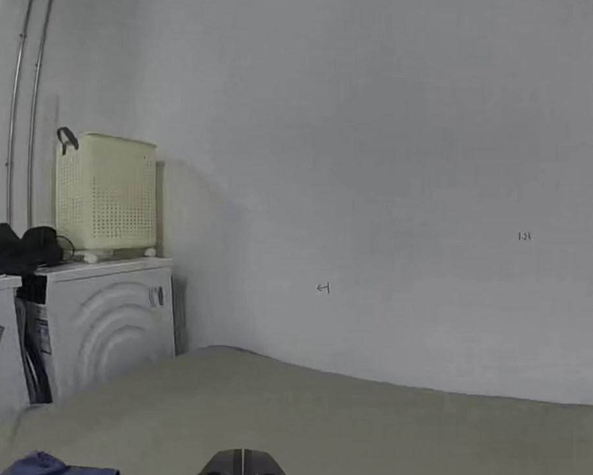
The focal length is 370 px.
### Give me the range from the camera to the spot at (107, 367). [centimetres]
The depth is 106.6 centimeters.

### Please estimate how far the spot at (494, 244) lies from the spot at (180, 201). [centimetres]
121.9 centimeters

### For this image, determine the depth of the spot at (352, 204). [centimetres]
About 120.9 centimeters from the camera.

### what is distance of the spot at (318, 400) to the camera
[centimetres]
I'd estimate 90.4 centimeters.

### How far apart are the spot at (495, 218) and the spot at (507, 459) in real space, point to point in centimetres?
Close to 66.3 centimeters.

### Can you tell how far the spot at (494, 244) is from the camera in centimetres?
The depth is 100.7 centimeters.

### From this vantage point, how far off is the spot at (507, 459) in centimetres?
About 59.5 centimeters from the camera.

